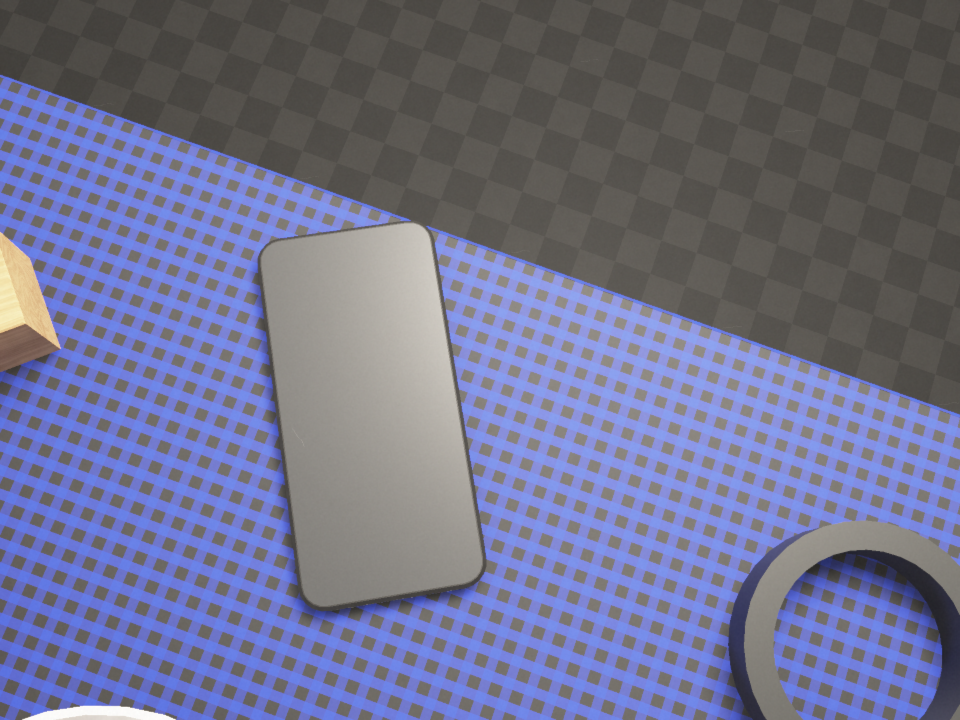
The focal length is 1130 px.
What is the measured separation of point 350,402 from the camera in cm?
46.2

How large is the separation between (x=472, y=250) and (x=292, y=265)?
77mm

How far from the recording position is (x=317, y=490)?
1.486 feet

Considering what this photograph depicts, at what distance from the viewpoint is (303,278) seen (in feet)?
1.552

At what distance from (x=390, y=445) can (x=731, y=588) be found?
0.151 m

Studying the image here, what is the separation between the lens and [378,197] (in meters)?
1.461

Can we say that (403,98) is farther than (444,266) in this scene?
Yes

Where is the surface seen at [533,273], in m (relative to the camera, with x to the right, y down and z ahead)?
(0.023, -0.037, 0.486)

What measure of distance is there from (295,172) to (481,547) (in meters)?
1.090

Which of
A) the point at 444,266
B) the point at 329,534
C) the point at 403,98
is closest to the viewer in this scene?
the point at 329,534

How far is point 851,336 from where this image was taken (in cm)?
144.2

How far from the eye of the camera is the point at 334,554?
1.468ft

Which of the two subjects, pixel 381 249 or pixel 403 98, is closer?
pixel 381 249

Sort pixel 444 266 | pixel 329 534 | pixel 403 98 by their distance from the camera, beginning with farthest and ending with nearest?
pixel 403 98
pixel 444 266
pixel 329 534

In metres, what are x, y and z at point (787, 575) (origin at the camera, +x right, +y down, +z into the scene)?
(0.119, 0.084, 0.437)

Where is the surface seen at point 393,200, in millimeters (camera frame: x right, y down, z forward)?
(-112, -207, 1461)

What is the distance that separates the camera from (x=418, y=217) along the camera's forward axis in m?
1.457

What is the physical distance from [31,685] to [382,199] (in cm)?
107.6

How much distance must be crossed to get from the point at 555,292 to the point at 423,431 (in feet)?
0.276

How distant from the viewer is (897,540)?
0.441m

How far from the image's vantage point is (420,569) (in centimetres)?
44.7

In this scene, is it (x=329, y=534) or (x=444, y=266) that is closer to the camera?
(x=329, y=534)

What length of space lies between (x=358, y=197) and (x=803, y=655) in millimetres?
1097
